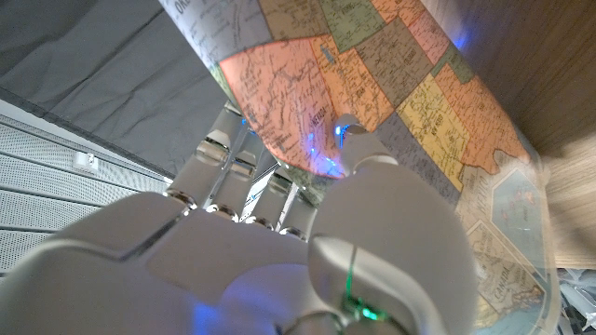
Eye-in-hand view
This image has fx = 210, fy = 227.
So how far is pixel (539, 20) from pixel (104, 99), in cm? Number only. 91.2
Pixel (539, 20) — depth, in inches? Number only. 9.0
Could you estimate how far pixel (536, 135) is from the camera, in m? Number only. 0.303
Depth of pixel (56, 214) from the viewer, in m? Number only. 1.085
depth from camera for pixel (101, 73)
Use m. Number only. 0.564
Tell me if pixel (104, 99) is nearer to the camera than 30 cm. nope
